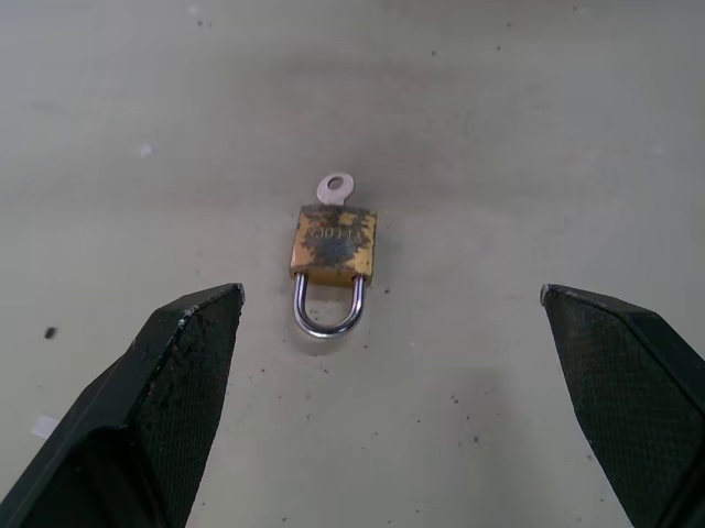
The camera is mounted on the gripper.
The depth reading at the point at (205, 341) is 8 cm.
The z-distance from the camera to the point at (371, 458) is 10 cm.
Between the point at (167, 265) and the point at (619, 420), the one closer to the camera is the point at (619, 420).
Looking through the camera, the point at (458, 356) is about 11 cm away.
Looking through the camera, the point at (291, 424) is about 10 cm away.
